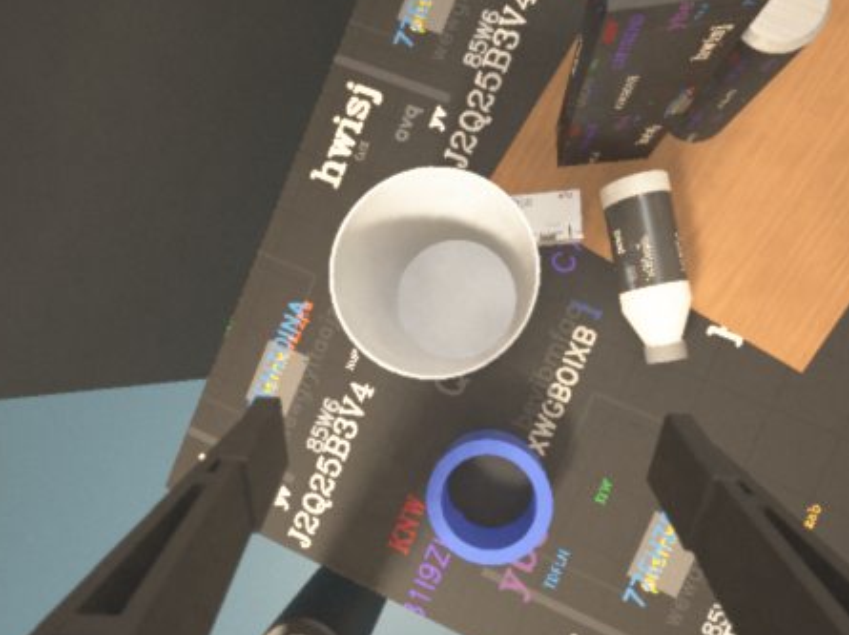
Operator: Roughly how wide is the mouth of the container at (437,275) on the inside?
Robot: 12 centimeters
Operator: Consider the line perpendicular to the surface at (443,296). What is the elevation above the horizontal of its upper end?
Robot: 90 degrees
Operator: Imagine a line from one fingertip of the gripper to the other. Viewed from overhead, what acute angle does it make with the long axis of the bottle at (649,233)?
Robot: 77 degrees
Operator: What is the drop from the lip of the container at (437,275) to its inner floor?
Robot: 15 centimeters
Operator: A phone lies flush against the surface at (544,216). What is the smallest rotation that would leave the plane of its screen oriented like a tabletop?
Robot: 0 degrees
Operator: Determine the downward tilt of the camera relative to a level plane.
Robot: 80 degrees
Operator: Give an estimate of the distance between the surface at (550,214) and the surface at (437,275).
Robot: 11 centimeters
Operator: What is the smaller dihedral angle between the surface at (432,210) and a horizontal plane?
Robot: 88 degrees
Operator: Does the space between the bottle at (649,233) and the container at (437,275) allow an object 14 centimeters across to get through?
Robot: No
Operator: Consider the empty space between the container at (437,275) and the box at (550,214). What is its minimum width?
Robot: 1 centimeter
